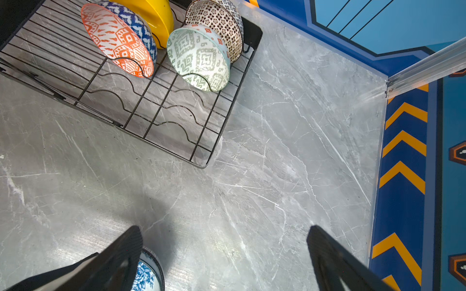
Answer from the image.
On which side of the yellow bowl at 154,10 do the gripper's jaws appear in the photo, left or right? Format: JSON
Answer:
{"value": "right"}
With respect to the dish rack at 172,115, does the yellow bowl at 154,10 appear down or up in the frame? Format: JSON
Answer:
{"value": "up"}
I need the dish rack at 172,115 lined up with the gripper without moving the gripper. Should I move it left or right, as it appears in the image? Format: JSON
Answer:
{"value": "right"}
